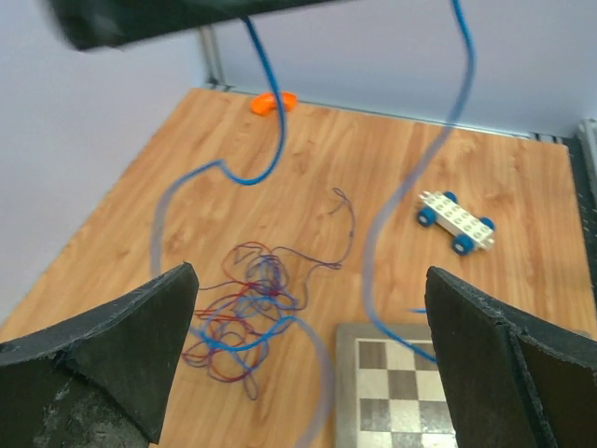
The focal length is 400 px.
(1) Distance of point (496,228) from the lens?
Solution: about 0.567 m
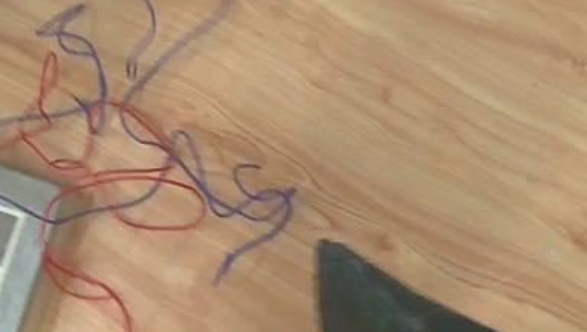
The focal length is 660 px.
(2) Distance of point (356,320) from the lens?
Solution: about 0.116 m
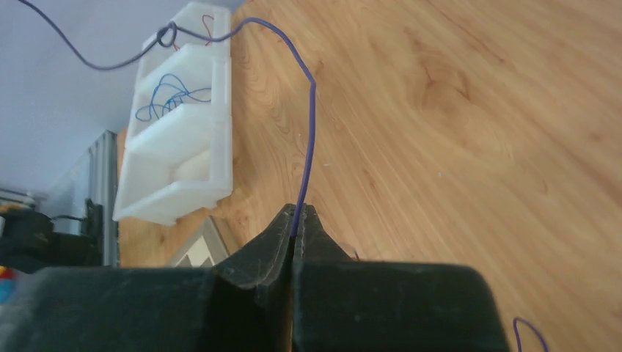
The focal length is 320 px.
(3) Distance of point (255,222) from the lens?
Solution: about 0.403 m
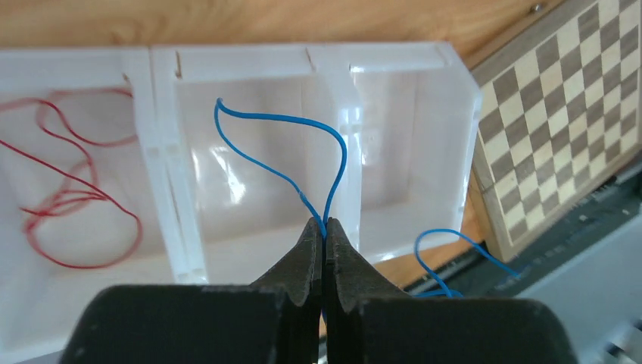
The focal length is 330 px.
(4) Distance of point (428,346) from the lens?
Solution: about 0.031 m
